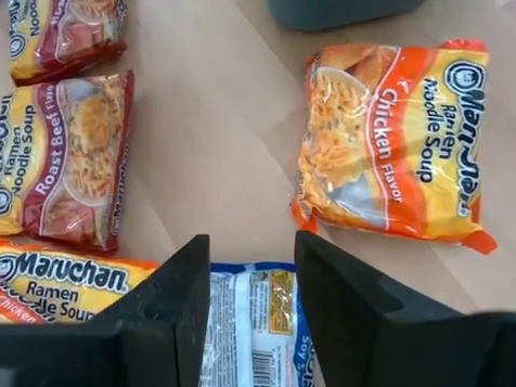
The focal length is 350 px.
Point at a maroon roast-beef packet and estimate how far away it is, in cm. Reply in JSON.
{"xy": [64, 163], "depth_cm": 24.7}
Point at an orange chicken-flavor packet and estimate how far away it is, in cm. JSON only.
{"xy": [394, 141], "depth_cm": 20.4}
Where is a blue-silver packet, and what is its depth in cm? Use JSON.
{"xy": [250, 314], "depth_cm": 20.1}
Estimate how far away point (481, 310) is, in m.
0.214
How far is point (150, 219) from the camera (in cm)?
26.0
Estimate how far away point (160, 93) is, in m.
0.284
